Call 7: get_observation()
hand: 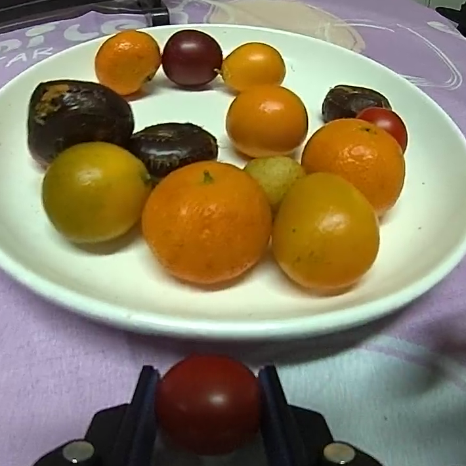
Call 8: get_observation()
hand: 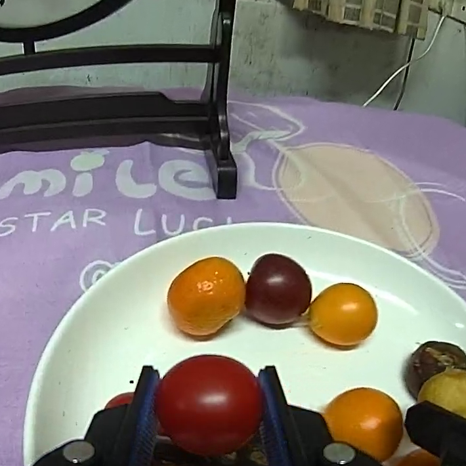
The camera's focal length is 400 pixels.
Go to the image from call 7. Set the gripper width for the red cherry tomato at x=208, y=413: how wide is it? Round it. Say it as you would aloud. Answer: One inch.
